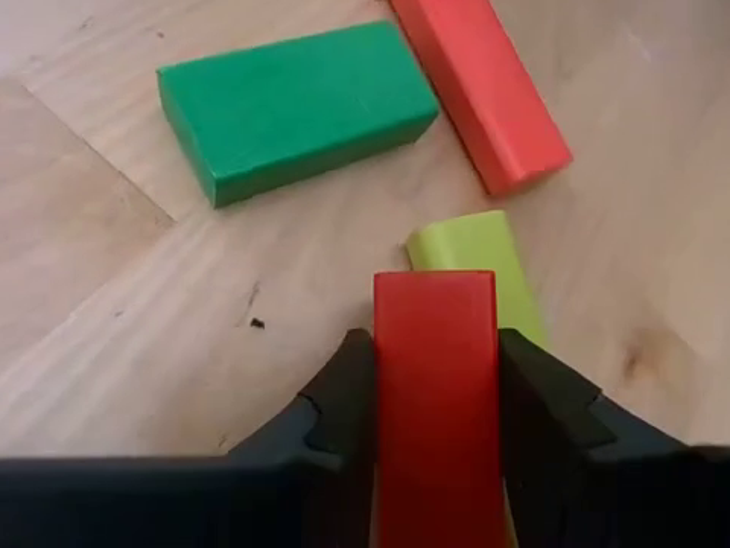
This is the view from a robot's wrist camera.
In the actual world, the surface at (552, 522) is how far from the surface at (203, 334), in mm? 68
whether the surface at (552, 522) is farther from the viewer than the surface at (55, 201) No.
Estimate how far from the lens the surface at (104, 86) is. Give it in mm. 100
